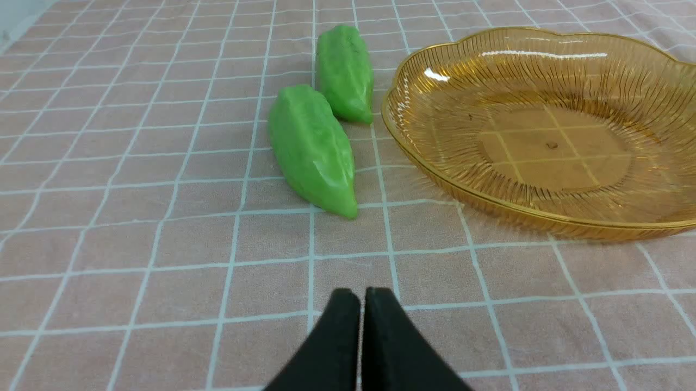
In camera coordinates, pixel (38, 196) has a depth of 34.3 cm.
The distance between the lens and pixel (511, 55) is 40.6 cm.
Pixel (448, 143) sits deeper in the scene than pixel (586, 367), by 13.4 cm.
